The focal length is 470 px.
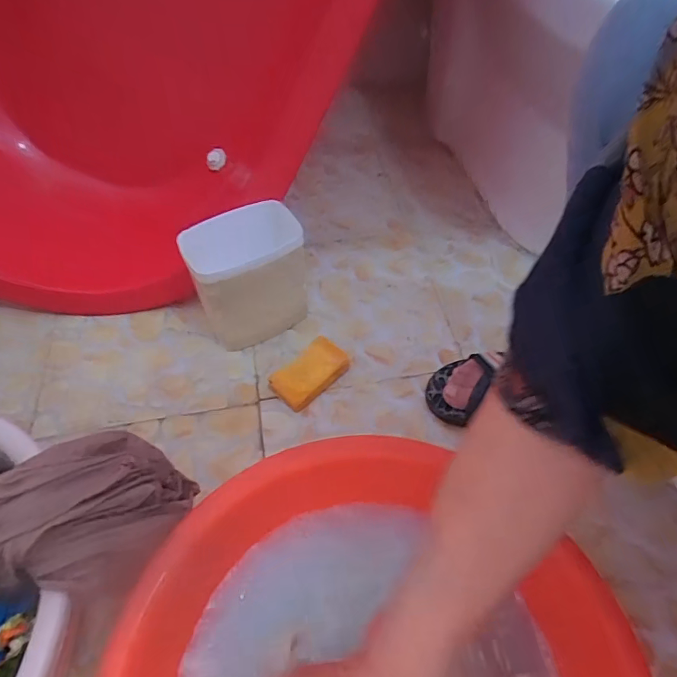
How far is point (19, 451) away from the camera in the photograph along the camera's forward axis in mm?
431

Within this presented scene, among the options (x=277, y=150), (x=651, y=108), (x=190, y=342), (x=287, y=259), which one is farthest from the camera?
(x=277, y=150)

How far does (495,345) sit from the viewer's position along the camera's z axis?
68.9 centimetres

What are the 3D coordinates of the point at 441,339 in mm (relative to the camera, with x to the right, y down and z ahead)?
(150, 2, 682)

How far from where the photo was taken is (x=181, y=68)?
0.576 metres

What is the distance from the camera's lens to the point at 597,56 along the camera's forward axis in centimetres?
30.2

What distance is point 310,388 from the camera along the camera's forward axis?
62.0 cm

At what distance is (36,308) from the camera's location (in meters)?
0.703

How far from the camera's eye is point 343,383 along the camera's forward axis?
653 mm

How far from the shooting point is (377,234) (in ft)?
2.750

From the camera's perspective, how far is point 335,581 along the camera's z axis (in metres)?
0.451

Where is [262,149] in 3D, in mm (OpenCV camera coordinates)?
(-136, -341, 842)

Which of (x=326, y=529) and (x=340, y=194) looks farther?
(x=340, y=194)

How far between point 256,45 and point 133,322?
42.2 centimetres

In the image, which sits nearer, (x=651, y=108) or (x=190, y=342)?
(x=651, y=108)

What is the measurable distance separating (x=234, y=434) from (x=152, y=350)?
0.189 meters

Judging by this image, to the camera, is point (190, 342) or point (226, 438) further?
point (190, 342)

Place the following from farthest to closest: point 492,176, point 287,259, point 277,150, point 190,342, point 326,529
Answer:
1. point 492,176
2. point 277,150
3. point 190,342
4. point 287,259
5. point 326,529

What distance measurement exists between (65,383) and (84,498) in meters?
0.341

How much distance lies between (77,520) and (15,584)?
0.270ft

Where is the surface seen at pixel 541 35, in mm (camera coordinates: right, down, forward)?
(371, -553, 852)

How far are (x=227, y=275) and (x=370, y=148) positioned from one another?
65.0 cm

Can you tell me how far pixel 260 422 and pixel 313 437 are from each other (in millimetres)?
73
